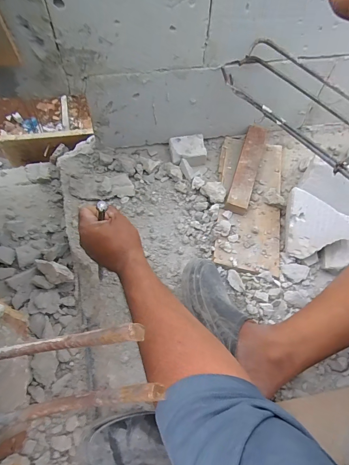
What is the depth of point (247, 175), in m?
0.744
